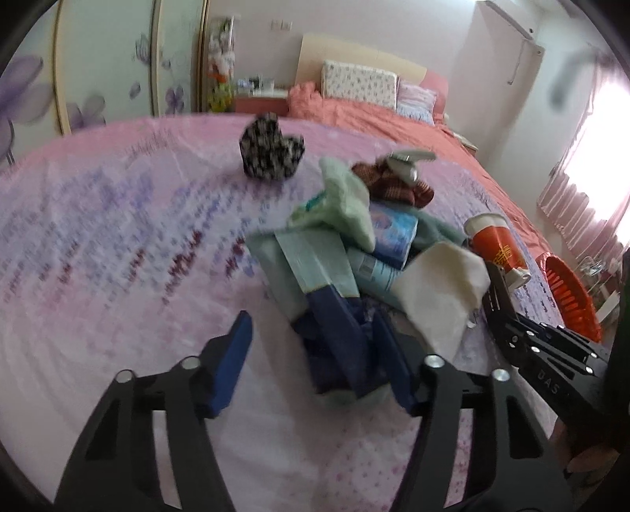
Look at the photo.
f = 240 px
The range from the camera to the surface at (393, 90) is 1.680 m.
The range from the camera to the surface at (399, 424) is 0.115 m.
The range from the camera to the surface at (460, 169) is 0.433 m.
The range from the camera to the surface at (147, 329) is 0.124 m.
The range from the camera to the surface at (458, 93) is 1.824 m.
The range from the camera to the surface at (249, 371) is 0.124 m.
